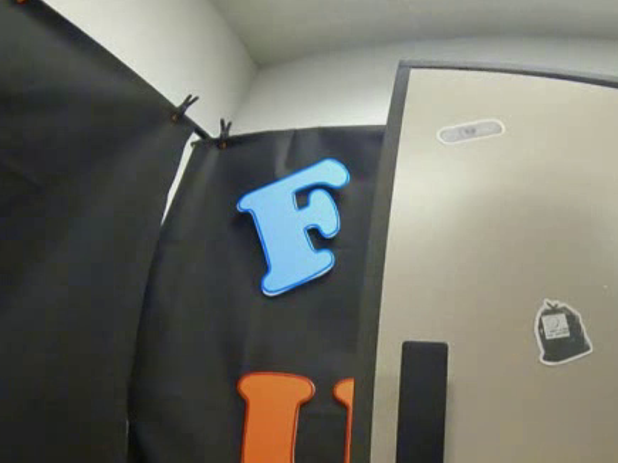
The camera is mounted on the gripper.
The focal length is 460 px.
How do the shut cabinet door @ (583, 428) and the surface at (387, 333) compare, which is closer to the camera?
A: the shut cabinet door @ (583, 428)
B: the surface at (387, 333)
A: the shut cabinet door @ (583, 428)
How do the surface at (321, 280) and the surface at (290, 418) compare, which is closer to the camera?
A: the surface at (321, 280)
B: the surface at (290, 418)
B: the surface at (290, 418)
How do the surface at (182, 415) and the surface at (482, 431) compare, which is closer to the camera?
A: the surface at (482, 431)
B: the surface at (182, 415)
A: the surface at (482, 431)
How do the surface at (174, 367) and the surface at (246, 73) compare, which is closer to the camera?
A: the surface at (246, 73)
B: the surface at (174, 367)
B: the surface at (174, 367)
How far apart are the shut cabinet door @ (583, 428) and the surface at (290, 418) in real space, point to point?
A: 1.07 meters
B: 3.62 meters
C: 1.97 meters
D: 0.58 meters
D: 0.58 meters
